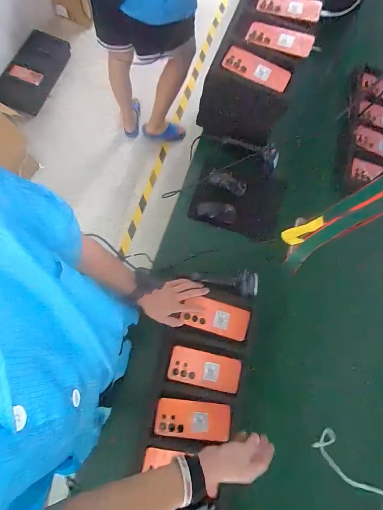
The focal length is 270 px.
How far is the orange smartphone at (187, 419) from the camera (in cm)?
62.9
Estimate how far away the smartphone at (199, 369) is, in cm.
65.5
